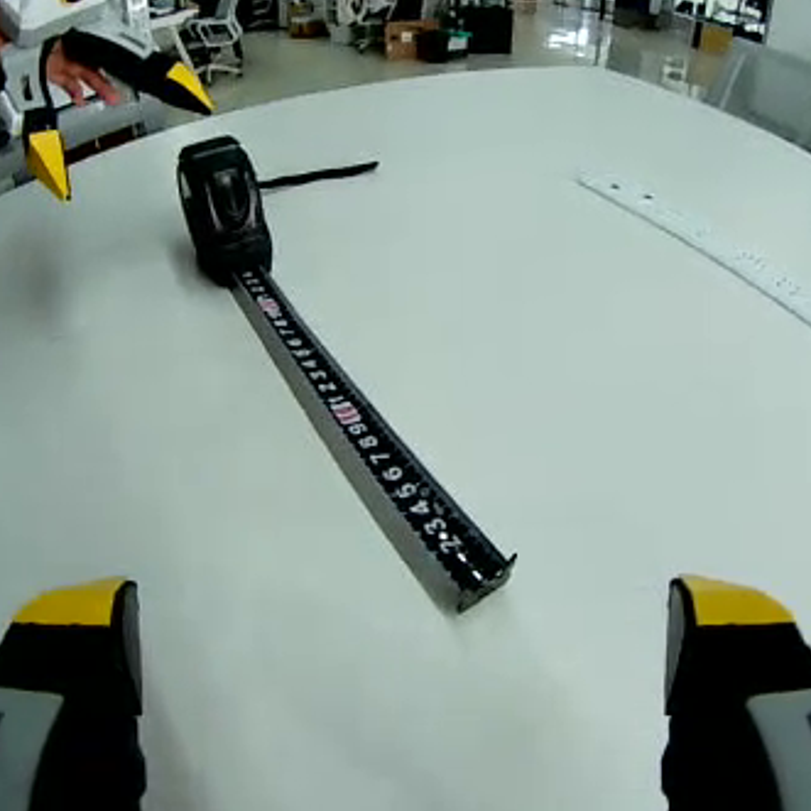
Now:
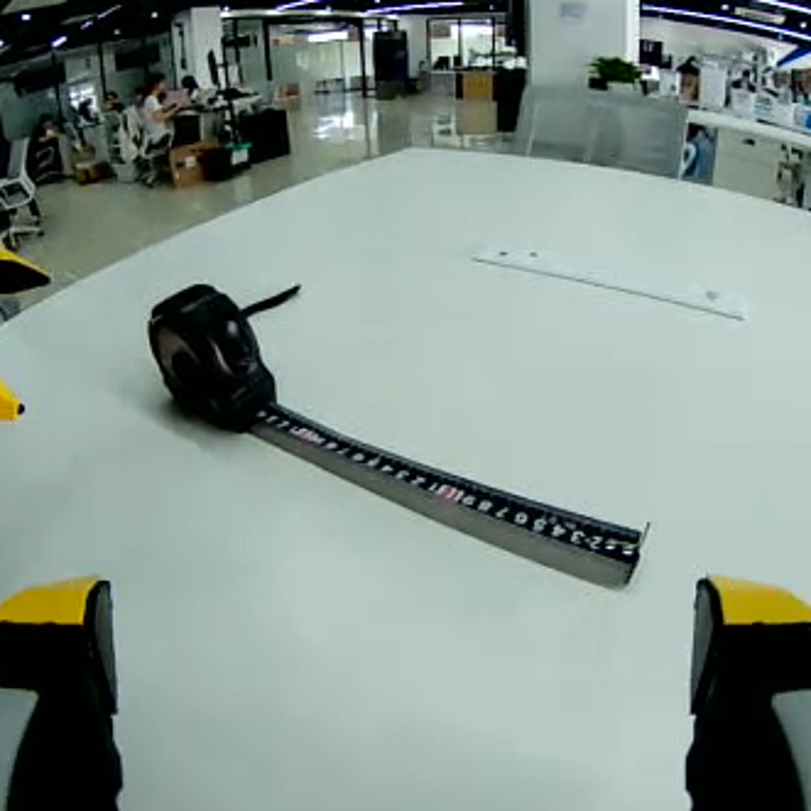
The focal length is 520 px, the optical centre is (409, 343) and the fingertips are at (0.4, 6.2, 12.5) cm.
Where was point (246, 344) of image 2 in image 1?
[237, 198]
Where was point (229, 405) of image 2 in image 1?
[216, 256]
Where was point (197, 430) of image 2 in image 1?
[192, 273]
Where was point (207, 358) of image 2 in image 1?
[203, 205]
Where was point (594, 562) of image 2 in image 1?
[434, 565]
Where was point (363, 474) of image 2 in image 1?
[287, 361]
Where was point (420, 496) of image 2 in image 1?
[319, 404]
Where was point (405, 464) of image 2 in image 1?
[330, 365]
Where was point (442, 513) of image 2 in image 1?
[327, 431]
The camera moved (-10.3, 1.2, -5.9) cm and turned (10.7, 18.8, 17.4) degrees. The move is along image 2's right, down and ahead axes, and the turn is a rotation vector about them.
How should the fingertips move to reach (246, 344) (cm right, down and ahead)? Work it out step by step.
In image 1: (237, 198)
Lens distortion: small
Corrected for the turn = (237, 198) rotated by (-10.7, -18.8, -17.4) degrees = (-3, 376)
Parallax in x = -3 - 246 = -249 px
Pixels from centre = -3 - 409 = -412 px
Depth = (focal length * move right - pixels from centre * move ahead) / parallax = (520 * (-10.3) - (-412) * (-5.9)) / (-249) = (-5356 - 2430.8) / (-249) = -7786.8 / (-249) = 31.3 cm
Right of the camera ≈ -10.2 cm
Down from the camera ≈ 0.0 cm
Offset = (right, down, depth) - fingertips = (-10.2, 0.0, 31.3) - (0.4, 6.2, 12.5) = (-10.6, -6.2, 18.8) cm
Is that point where the fingertips would close? no
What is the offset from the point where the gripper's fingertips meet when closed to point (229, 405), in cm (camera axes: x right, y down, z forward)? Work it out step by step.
In image 1: (216, 256)
Lens distortion: small
Corrected for the turn = (216, 256) rotated by (-10.7, -18.8, -17.4) degrees = (-17, 449)
Parallax in x = -17 - 229 = -246 px
Pixels from centre = -17 - 409 = -426 px
Depth = (focal length * move right - pixels from centre * move ahead) / parallax = (520 * (-10.3) - (-426) * (-5.9)) / (-246) = (-5356 - 2513.4) / (-246) = -7869.4 / (-246) = 32.0 cm
Right of the camera ≈ -11.7 cm
Down from the camera ≈ 4.0 cm
Offset = (right, down, depth) - fingertips = (-11.7, 4.0, 32.0) - (0.4, 6.2, 12.5) = (-12.1, -2.2, 19.5) cm
Is that point where the fingertips would close? no
